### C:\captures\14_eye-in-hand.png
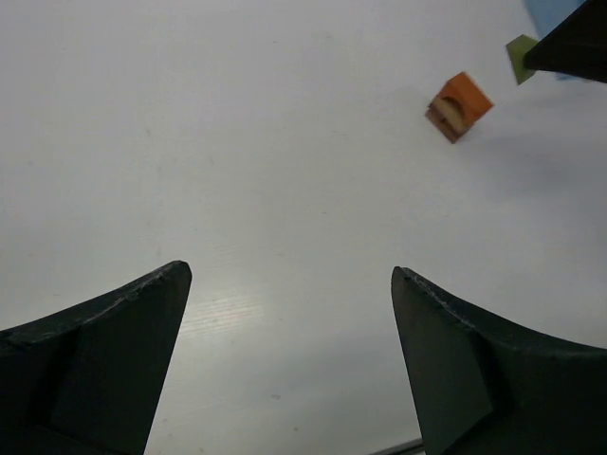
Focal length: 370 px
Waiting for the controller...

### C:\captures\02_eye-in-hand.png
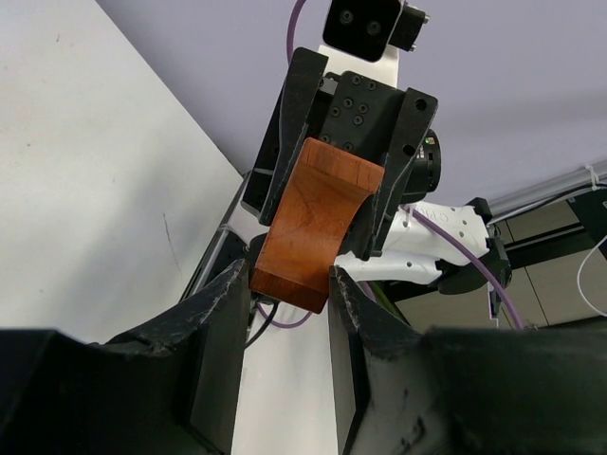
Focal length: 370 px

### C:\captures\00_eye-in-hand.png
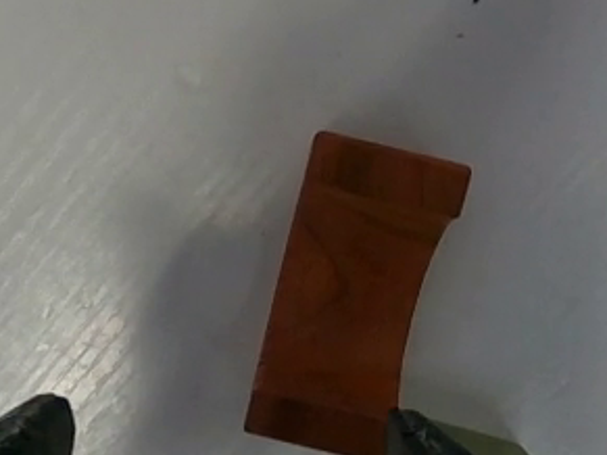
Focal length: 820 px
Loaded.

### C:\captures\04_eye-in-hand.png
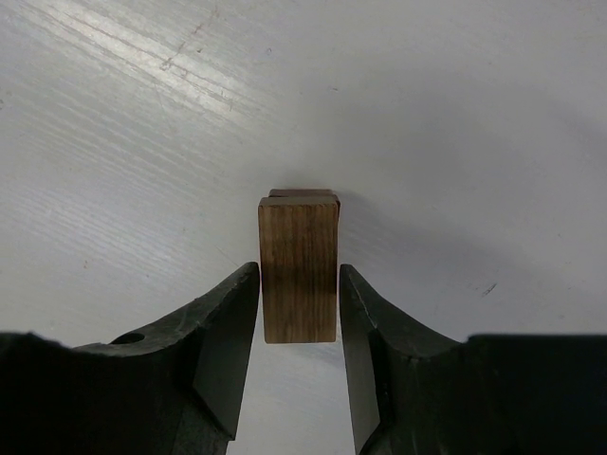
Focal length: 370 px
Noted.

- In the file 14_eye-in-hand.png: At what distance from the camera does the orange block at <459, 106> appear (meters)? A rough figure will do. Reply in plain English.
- I'd say 0.47 meters.
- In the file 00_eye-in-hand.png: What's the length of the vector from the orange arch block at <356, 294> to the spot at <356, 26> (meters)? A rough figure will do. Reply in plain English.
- Roughly 0.06 meters.
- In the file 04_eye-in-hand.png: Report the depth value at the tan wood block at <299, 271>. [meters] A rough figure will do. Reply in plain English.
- 0.14 meters.
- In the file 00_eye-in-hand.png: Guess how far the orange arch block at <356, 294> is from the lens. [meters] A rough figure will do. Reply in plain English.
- Depth: 0.17 meters.
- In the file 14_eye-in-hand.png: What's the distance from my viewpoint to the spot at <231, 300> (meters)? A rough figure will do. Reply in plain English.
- Roughly 0.43 meters from the viewpoint.
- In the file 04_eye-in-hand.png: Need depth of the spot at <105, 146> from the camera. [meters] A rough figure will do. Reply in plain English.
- Its depth is about 0.17 meters.
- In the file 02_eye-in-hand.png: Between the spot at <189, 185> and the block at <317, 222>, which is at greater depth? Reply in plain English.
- The spot at <189, 185> is farther.
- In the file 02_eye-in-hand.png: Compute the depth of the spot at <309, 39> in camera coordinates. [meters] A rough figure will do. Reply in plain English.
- I'd say 0.59 meters.
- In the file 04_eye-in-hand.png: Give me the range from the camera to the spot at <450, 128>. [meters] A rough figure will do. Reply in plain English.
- Estimated at 0.18 meters.
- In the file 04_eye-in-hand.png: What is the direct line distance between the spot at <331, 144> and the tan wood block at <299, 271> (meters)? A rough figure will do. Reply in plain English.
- Estimated: 0.06 meters.
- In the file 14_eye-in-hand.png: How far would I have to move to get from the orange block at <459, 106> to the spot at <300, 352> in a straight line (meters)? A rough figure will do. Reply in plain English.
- About 0.36 meters.
